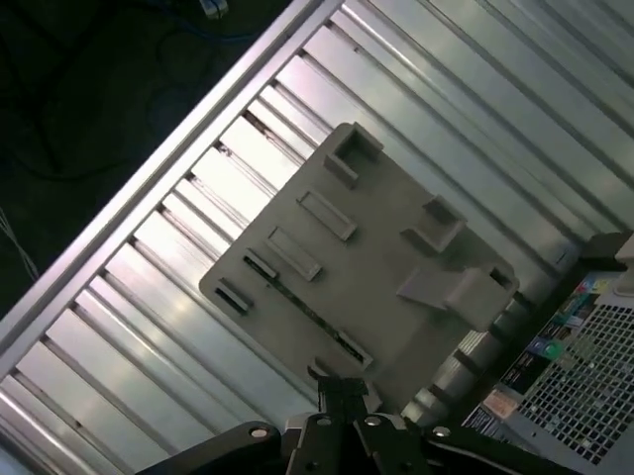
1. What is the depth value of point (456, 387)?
14.3in.
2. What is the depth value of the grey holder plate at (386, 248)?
14.1in.
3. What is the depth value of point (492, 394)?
13.5in.
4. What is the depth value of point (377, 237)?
14.1in.
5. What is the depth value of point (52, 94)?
45.3in.
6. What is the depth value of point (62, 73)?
45.3in.
